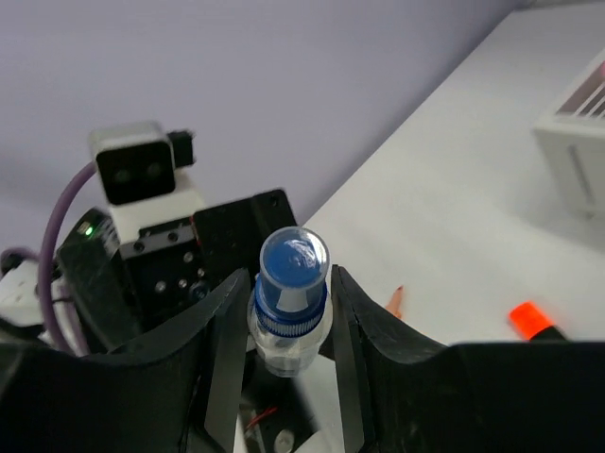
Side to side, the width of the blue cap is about 2.2 cm.
